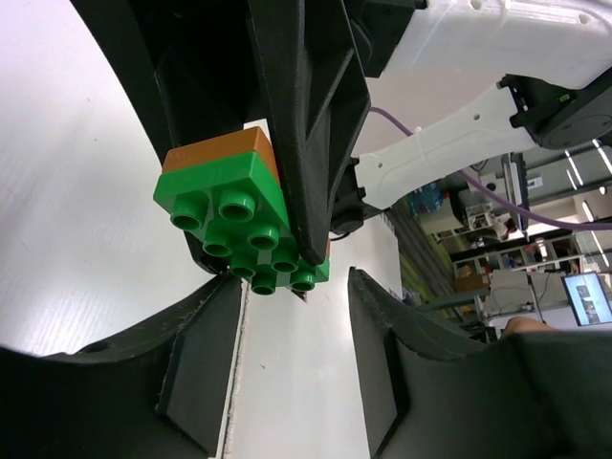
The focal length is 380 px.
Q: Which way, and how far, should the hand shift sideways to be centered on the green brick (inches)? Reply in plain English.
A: Maybe 0.6 in to the left.
